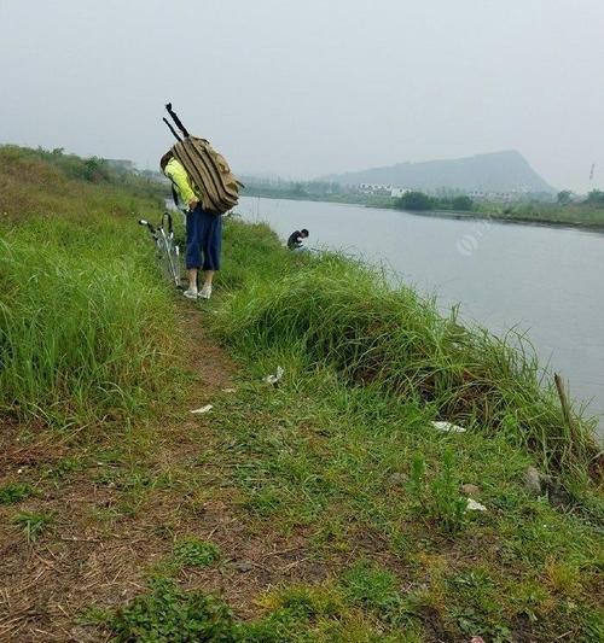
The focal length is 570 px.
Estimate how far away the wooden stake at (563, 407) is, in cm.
327.0
